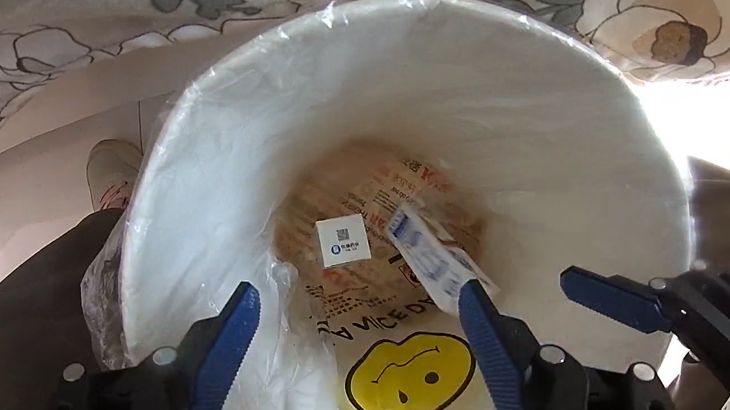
Input: Left or right: in which direction does the shoe need to move to be horizontally centred, with the camera kept still?
Output: right
Input: Assess: is the small white QR card too wide for a finger spread of 0.7 in? Return a boolean.
Output: true
Input: The location of the shoe @ (113, 171): how do I move the white trash bin @ (470, 93) there, using the camera's left/right, up/down and forward/back?
Output: left by 13.3 in, then down by 0.8 in, then forward by 5.9 in
Input: Imagine the robot picked up the white trash bin @ (470, 93) and placed it at the small white QR card. Would it have moved the object closer to the camera or farther from the camera?
Output: farther
Input: Which vertical direction in the frame gets the small white QR card over to the shoe?
Output: up
Input: Relative to the small white QR card, which way is the shoe in the photo: right or left?
Output: left
